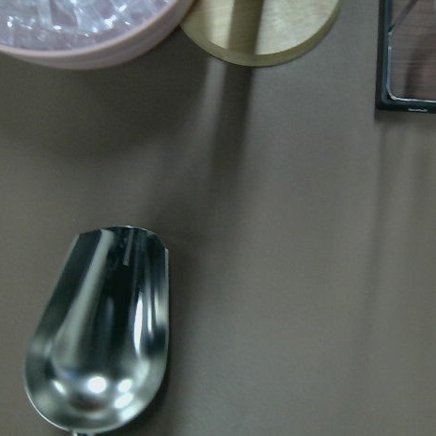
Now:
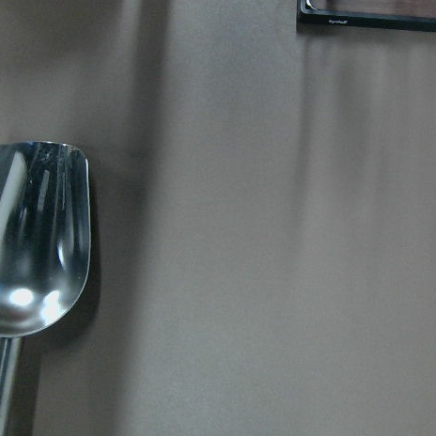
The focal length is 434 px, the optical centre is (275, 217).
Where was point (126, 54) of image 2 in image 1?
[205, 140]
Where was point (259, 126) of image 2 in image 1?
[334, 212]
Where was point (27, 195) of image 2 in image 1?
[107, 282]
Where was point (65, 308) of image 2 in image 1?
[142, 403]
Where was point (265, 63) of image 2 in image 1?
[341, 149]
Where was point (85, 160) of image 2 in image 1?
[164, 244]
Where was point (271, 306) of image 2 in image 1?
[341, 398]
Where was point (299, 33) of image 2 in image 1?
[376, 120]
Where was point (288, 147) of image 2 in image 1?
[363, 234]
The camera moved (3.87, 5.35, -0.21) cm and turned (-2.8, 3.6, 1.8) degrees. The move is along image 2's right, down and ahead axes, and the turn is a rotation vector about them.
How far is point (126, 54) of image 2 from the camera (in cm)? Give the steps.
Match in image 1: (205, 140)
Lens distortion: small
Without the rotation = (205, 140) rotated by (2.8, -3.6, -1.8) degrees = (173, 120)
Disparity in y = 120 - 54 = 66 px
Pixels from centre = 120 - 217 = -97 px
Depth = (focal length * move down - pixels from centre * move ahead) / disparity = (434 * 5.35 - (-97) * (-0.21)) / 66 = (2321.9 - 20.37) / 66 = 2301.53 / 66 = 34.9 cm
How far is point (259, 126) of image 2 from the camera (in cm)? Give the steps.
Match in image 1: (334, 212)
Lens distortion: small
Without the rotation = (334, 212) rotated by (2.8, -3.6, -1.8) degrees = (306, 189)
Disparity in y = 189 - 126 = 63 px
Pixels from centre = 189 - 217 = -28 px
Depth = (focal length * move down - pixels from centre * move ahead) / disparity = (434 * 5.35 - (-28) * (-0.21)) / 63 = (2321.9 - 5.88) / 63 = 2316.02 / 63 = 36.8 cm
